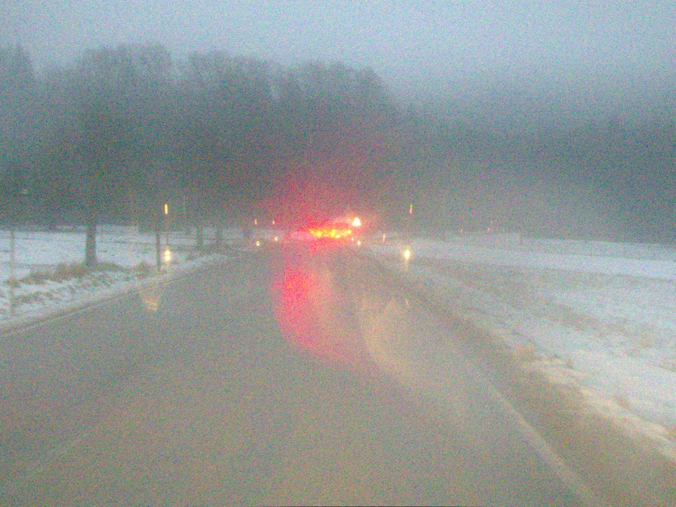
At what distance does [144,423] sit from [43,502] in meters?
3.51

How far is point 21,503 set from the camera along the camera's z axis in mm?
8195

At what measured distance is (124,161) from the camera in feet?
176

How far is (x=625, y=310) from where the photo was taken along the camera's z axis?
131 feet

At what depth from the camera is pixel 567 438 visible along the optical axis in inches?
416

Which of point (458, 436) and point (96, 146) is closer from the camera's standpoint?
point (458, 436)

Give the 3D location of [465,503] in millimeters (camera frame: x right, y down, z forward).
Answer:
(727, 1417, 8242)

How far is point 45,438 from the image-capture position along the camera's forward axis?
1058cm

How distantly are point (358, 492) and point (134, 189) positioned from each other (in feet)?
152

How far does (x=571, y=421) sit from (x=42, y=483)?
4616mm

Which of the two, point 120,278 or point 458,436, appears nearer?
point 458,436

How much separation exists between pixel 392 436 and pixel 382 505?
8.25 feet

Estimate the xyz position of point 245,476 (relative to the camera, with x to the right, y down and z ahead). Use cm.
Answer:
(-57, 136, 893)

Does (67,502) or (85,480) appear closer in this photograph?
(67,502)

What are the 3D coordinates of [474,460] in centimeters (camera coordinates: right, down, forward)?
(91, 137, 961)

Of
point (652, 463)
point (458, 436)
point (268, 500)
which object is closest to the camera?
point (268, 500)

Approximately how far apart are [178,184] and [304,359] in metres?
32.3

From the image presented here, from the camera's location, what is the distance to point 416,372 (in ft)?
49.6

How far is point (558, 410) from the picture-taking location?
40.0 feet

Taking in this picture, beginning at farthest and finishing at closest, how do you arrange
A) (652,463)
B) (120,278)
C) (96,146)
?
(96,146) → (120,278) → (652,463)

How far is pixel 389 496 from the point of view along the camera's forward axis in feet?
27.3

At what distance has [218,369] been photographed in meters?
15.6

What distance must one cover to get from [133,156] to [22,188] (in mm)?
25544
